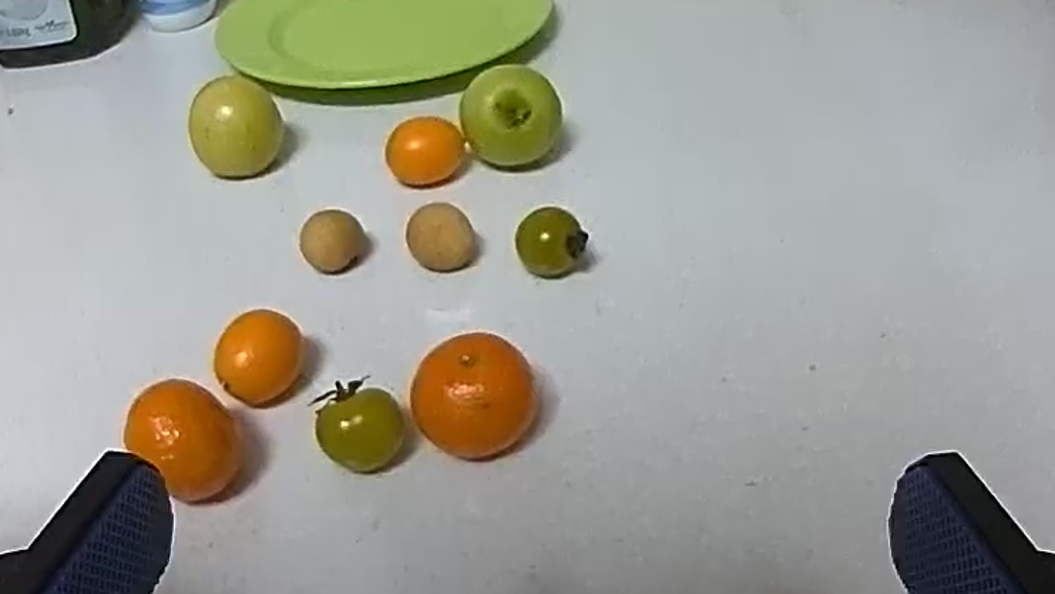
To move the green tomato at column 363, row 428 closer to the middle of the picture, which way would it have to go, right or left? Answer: Right
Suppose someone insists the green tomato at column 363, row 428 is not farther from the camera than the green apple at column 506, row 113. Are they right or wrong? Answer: Right
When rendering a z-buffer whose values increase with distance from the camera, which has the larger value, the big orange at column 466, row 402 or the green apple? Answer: The green apple
